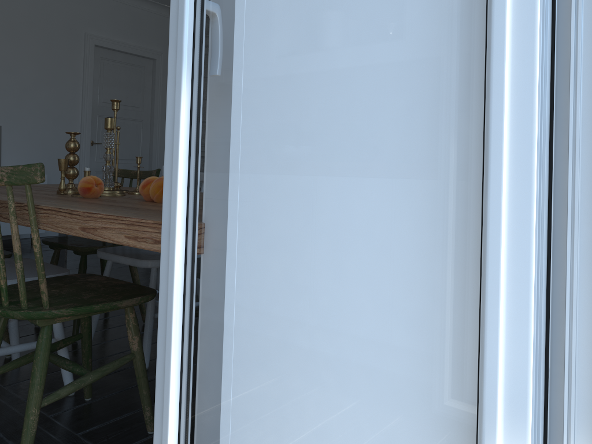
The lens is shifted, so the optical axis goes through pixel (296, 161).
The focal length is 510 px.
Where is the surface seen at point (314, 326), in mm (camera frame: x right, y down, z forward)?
(580, 5090, 15701)

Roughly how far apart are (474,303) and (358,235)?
162 inches

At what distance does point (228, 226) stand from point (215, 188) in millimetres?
1226

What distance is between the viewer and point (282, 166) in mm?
16447

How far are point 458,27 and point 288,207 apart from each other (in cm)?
791

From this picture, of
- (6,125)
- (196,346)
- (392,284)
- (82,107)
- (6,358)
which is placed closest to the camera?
(6,358)

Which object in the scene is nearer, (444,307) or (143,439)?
(143,439)

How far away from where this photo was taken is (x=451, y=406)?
49.0 feet

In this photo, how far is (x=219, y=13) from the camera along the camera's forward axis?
49.8 ft

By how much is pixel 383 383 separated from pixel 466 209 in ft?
19.6

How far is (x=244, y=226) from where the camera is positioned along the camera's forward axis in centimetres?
1585

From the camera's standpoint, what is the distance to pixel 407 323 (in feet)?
52.2

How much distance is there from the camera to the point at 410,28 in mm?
16371

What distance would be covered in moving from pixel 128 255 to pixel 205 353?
13.2 meters

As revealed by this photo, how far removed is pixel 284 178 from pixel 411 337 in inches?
250

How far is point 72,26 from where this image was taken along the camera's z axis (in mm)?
6138

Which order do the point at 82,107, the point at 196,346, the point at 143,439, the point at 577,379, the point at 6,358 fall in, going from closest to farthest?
the point at 577,379, the point at 143,439, the point at 6,358, the point at 82,107, the point at 196,346

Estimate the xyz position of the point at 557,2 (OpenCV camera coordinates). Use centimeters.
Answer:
(26, -16, 51)

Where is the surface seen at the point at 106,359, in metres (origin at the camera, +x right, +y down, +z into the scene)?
(-0.81, 0.85, 2.18)

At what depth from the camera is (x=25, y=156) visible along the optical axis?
5721mm

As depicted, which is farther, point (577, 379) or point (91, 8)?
point (91, 8)

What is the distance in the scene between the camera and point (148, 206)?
57.9 inches

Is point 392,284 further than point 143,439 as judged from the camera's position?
Yes
